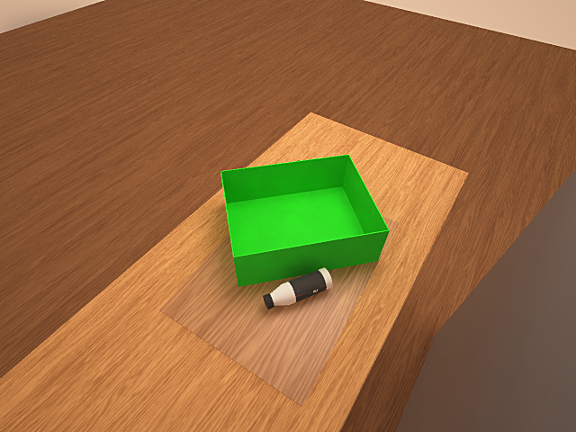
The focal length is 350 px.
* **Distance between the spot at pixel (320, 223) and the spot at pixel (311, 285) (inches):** 8.2
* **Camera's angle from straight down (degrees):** 41
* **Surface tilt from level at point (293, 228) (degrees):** 0
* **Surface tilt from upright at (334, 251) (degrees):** 0
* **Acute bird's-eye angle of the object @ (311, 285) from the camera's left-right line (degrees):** 25
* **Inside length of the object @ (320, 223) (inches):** 12.7
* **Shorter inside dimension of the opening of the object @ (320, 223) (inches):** 9.9
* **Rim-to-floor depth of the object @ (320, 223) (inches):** 4.4
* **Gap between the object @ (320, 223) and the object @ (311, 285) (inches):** 0.3
